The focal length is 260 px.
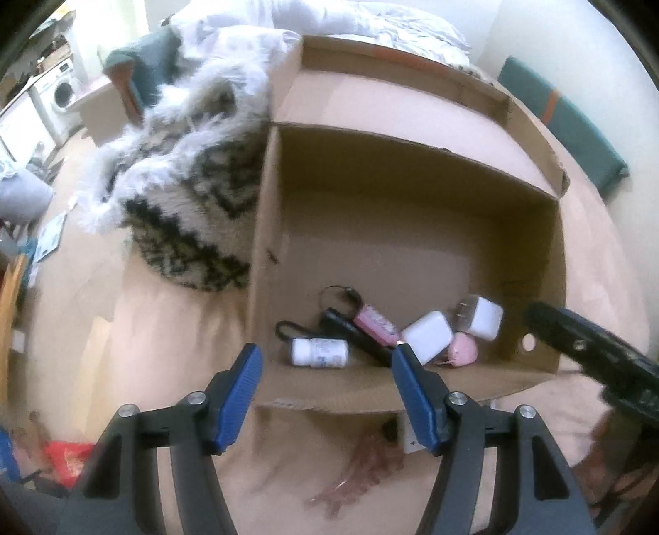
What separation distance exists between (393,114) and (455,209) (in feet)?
0.450

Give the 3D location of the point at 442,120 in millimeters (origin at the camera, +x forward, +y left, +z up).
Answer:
(200, -107, 142)

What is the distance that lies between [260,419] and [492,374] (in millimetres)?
224

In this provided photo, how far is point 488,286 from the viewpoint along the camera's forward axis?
0.263 meters

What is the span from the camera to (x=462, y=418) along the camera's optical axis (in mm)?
58

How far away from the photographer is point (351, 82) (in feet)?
0.720

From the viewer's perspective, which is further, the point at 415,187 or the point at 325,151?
the point at 415,187

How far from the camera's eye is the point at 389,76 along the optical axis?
0.246 m

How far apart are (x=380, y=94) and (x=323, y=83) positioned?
0.058 meters

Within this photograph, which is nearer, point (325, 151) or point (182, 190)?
point (325, 151)

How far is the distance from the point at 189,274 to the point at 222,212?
0.082 m

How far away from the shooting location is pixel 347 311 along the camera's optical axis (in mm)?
242

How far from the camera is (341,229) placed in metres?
0.253

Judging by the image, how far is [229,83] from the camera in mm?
173

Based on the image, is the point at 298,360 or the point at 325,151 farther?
the point at 298,360

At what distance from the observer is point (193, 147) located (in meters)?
0.196

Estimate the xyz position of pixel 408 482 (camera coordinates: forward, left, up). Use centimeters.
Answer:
(17.5, -7.9, -20.9)
